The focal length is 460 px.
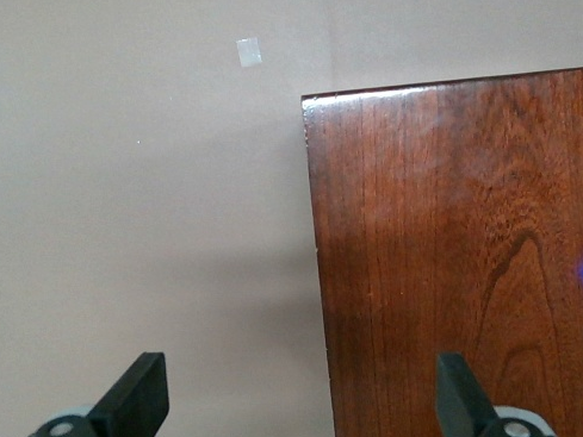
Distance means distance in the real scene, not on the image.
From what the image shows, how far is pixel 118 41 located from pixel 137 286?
0.290 meters

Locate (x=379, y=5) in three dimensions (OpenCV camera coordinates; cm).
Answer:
(9.8, -23.7, 50.9)

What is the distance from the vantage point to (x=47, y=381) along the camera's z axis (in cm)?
60.3

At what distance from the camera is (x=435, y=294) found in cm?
34.3

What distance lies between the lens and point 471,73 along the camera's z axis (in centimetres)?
51.6

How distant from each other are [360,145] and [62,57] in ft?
1.305

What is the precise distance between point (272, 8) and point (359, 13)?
0.097 meters

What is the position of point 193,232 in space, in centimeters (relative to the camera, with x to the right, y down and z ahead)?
(-11.8, 1.7, 56.1)

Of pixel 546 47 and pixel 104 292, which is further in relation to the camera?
pixel 104 292

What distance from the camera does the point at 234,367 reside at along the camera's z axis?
0.587 metres

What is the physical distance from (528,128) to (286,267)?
321 mm

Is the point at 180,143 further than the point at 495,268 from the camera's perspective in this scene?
Yes

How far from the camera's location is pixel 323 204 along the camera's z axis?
0.335m

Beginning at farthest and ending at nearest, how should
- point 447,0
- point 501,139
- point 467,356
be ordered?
point 447,0, point 467,356, point 501,139

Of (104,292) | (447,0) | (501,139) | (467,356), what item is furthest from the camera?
(104,292)

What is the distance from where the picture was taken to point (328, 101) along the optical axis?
0.325 m

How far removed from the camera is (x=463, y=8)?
50.5cm

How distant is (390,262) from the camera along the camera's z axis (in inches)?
13.39

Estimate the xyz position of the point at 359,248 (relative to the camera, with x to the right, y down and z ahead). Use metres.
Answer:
(0.050, 0.022, 0.339)

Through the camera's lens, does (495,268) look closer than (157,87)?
Yes

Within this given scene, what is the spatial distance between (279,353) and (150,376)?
45.5 cm

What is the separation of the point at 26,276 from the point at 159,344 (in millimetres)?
185

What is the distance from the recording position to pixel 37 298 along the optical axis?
1.918ft
